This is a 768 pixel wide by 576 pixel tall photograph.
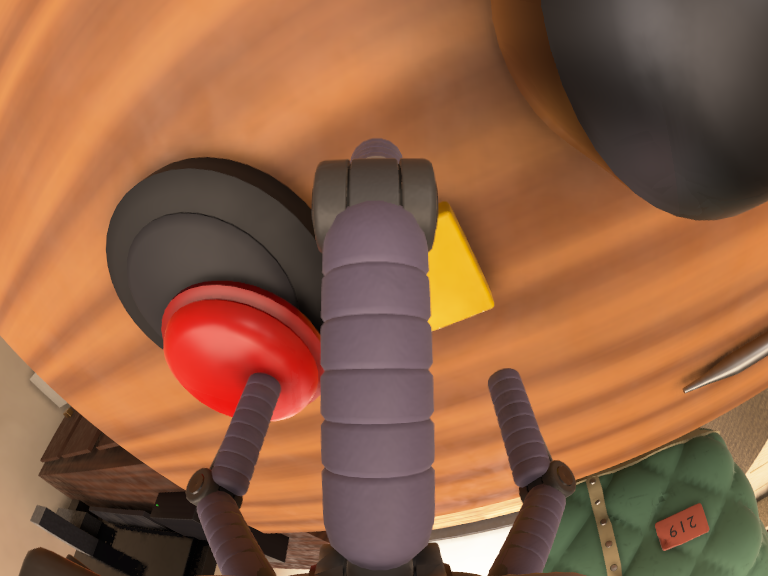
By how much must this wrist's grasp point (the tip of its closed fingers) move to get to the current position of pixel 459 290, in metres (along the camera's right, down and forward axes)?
(0.032, -0.012, 0.019)

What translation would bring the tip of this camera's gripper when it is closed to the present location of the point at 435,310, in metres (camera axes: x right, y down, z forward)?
(0.023, -0.004, 0.025)

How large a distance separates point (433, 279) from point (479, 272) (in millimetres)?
19

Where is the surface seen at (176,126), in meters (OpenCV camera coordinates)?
(-0.082, -0.064, 0.125)

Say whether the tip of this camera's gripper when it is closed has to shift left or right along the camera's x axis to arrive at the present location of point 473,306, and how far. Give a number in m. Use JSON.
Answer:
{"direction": "right", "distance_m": 0.039}

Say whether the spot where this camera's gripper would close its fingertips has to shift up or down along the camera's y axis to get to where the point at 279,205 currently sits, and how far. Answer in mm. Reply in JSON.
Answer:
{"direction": "up", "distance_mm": 43}

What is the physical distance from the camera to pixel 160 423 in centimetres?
25.5

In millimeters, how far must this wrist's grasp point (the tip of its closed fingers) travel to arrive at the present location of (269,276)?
46

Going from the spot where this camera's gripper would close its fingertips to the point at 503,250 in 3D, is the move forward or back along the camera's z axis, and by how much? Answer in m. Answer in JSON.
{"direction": "forward", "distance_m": 0.021}

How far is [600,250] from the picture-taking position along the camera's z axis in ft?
0.49

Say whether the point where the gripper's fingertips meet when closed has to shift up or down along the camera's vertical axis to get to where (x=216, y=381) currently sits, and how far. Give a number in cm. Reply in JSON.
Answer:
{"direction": "down", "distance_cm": 2.6}

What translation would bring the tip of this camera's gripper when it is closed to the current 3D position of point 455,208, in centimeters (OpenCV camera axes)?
(2.9, -4.4, 1.1)

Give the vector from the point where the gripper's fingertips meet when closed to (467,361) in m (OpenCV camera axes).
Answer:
(0.045, 0.025, 0.060)

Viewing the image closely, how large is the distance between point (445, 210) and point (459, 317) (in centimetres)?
4.9

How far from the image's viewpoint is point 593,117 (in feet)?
0.22

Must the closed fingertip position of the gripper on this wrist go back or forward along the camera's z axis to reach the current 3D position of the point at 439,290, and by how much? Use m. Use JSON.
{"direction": "forward", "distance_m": 0.019}

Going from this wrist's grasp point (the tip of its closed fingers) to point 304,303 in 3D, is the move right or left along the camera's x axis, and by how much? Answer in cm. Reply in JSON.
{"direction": "left", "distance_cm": 3.0}

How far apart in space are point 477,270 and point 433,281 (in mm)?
18

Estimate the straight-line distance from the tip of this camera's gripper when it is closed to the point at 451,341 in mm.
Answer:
64

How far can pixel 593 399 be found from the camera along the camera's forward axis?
0.694 feet
